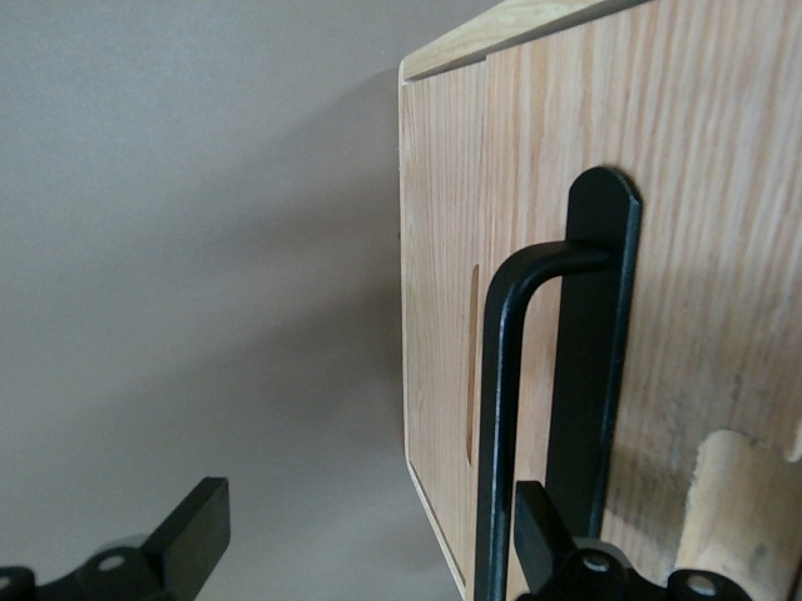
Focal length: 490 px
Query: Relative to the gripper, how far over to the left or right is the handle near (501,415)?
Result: 40 millimeters to the right
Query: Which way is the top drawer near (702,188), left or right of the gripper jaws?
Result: Right
